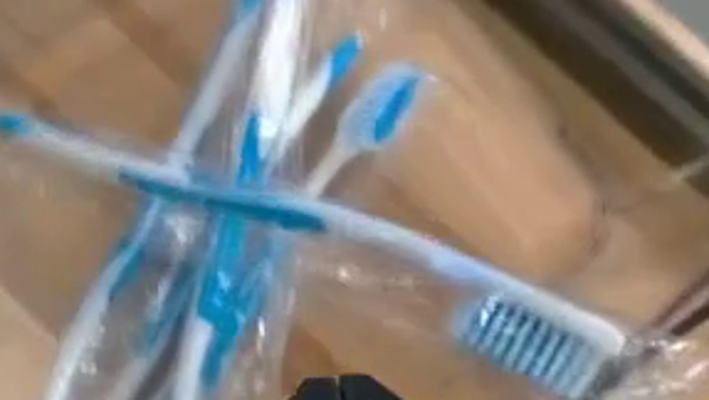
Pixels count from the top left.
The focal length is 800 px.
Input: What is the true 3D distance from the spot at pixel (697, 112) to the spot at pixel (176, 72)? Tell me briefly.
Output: Approximately 16.2 centimetres.
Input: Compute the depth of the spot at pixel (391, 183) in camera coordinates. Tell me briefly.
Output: Depth: 24.9 centimetres.
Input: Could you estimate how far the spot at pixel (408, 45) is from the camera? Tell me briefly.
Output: Estimated at 26.5 centimetres.
